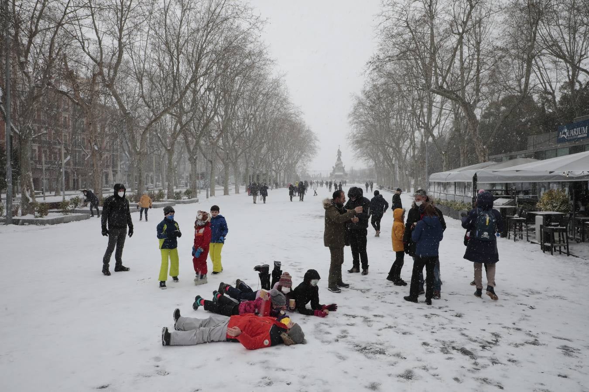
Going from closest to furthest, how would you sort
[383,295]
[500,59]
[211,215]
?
[383,295] → [211,215] → [500,59]

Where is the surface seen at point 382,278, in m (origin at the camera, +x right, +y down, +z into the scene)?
(1.69, 1.58, 6.89)

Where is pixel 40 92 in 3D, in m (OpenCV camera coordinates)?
(-10.69, -4.35, 15.20)

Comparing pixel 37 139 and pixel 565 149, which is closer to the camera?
pixel 565 149

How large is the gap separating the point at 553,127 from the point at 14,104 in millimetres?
37424

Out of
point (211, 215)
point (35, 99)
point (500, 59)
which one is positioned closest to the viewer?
point (211, 215)

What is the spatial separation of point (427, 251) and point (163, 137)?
120 ft

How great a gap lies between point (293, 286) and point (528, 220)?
8455mm

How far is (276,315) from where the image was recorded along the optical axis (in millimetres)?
4605

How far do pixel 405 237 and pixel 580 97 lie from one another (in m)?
28.7

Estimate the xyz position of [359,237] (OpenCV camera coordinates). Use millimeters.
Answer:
(1268, 807, 7062)

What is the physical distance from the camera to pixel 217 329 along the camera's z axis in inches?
165

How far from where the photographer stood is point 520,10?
17609mm

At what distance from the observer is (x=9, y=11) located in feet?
44.4

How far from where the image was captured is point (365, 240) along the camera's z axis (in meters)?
7.12

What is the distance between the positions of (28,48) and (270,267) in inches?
583

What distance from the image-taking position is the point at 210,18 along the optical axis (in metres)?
22.7

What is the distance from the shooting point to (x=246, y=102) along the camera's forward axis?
37844 mm

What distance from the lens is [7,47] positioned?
13.0 meters

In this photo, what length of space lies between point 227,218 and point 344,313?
43.5 ft

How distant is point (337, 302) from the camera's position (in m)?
5.51

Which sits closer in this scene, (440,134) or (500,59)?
(500,59)

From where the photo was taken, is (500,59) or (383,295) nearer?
(383,295)
